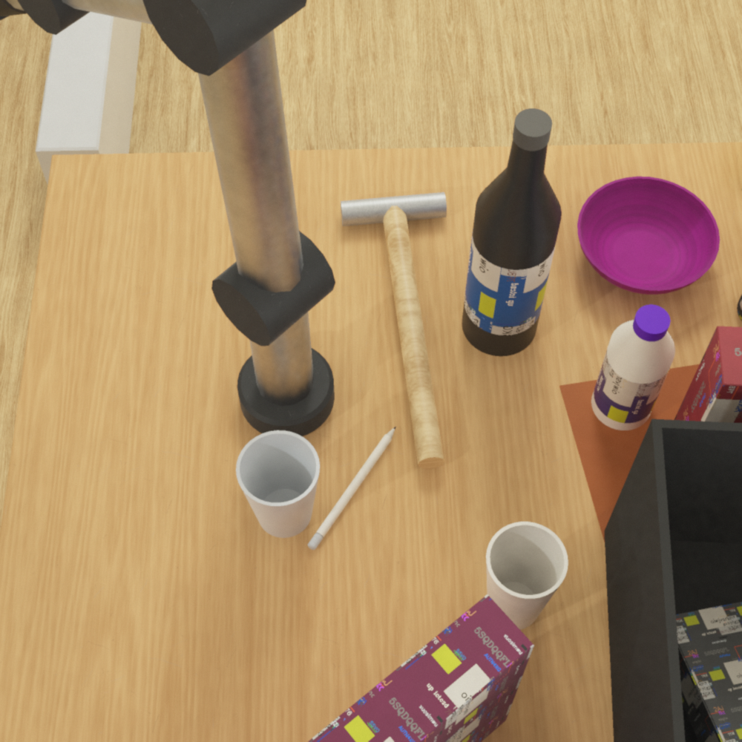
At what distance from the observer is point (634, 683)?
95.3 cm

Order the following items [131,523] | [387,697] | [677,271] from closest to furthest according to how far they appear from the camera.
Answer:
[387,697] → [131,523] → [677,271]

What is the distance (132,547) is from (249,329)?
248 millimetres

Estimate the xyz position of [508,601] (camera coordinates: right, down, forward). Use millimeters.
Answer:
(112, 188, 999)

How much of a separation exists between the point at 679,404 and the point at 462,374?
0.697ft

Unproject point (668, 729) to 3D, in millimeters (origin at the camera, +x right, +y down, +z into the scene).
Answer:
(202, 243, 828)

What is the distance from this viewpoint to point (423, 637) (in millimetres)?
1073

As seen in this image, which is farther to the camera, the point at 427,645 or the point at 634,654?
the point at 634,654

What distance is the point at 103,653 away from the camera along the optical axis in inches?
41.97

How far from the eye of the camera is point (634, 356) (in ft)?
3.532

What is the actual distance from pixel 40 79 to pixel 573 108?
107.3 cm

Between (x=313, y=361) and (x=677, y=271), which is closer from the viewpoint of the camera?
(x=313, y=361)

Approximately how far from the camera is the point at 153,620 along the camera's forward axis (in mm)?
1081

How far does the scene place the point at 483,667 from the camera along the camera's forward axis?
84.9 cm

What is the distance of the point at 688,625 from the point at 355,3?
1.869 m

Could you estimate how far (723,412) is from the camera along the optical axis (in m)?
1.031

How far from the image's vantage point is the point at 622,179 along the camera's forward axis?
1.277 metres

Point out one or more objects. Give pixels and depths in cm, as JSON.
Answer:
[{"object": "bowl", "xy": [648, 234], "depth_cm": 128.8}, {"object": "cup", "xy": [280, 480], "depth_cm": 112.8}]
